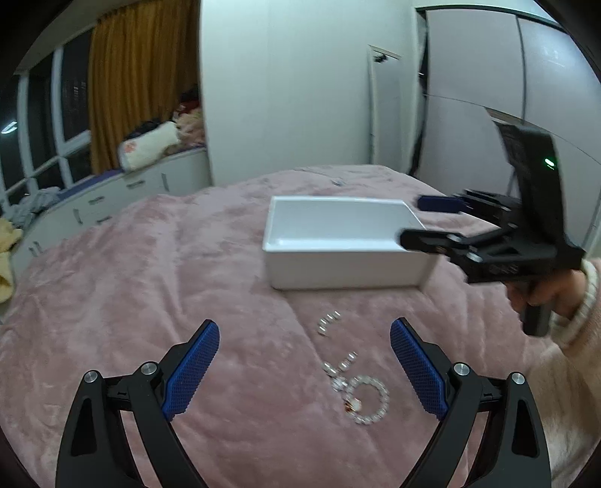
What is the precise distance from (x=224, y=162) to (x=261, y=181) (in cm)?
55.9

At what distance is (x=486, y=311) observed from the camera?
0.329 meters

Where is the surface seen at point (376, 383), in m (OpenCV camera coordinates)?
(0.097, 0.164, 0.261)

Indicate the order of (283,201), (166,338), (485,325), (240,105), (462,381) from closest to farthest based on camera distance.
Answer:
1. (462,381)
2. (166,338)
3. (485,325)
4. (283,201)
5. (240,105)

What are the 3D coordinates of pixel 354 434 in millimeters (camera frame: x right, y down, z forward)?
(60, 204, 206)

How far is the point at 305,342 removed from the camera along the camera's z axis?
31.3 cm

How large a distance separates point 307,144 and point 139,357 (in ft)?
4.899

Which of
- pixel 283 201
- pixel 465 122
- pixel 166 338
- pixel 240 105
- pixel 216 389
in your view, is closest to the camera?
pixel 216 389

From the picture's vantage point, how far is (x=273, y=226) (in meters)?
0.433

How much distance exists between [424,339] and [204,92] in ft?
4.470

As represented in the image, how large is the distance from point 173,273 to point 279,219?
0.807 ft

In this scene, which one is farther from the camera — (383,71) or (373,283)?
(383,71)

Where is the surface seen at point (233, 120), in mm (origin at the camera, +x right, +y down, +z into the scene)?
(-382, -770, 1075)

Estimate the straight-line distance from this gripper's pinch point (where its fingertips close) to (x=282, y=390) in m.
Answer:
0.170

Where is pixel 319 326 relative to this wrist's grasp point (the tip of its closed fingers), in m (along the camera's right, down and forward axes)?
(0.026, 0.066, 0.203)

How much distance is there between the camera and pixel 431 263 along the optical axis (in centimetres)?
35.8

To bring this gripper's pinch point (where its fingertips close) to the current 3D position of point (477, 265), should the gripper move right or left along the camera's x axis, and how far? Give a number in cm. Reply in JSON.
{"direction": "right", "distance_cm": 11.3}

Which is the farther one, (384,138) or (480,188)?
(384,138)

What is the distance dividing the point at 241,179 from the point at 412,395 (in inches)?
53.54

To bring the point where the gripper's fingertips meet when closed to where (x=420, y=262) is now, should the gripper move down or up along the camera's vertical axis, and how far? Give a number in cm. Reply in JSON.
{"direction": "up", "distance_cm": 2.9}

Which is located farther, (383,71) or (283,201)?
(383,71)

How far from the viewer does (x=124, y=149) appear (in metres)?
1.060

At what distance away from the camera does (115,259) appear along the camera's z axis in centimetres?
36.9

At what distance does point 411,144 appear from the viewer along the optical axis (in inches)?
69.75

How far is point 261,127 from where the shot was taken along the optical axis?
1179mm

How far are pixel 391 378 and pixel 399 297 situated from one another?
0.159 m

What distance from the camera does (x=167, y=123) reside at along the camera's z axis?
1.180 meters
